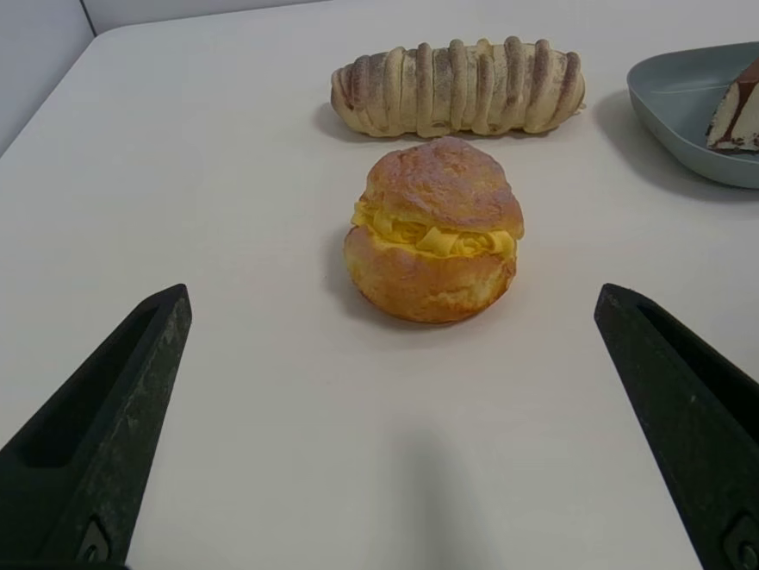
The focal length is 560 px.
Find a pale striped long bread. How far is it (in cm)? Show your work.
Pixel: (487, 89)
Opposite edges: (331, 92), (583, 82)
Size in the image = sqrt((583 - 331)^2 + (92 - 82)^2) = 252 px
Physical size ≈ 14.7 cm
Distance from the camera = focal length * physical size / size in the image = 560 * 14.7 / 252 = 32.7 cm
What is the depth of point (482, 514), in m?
0.176
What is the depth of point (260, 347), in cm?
23.7
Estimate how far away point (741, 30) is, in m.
0.409
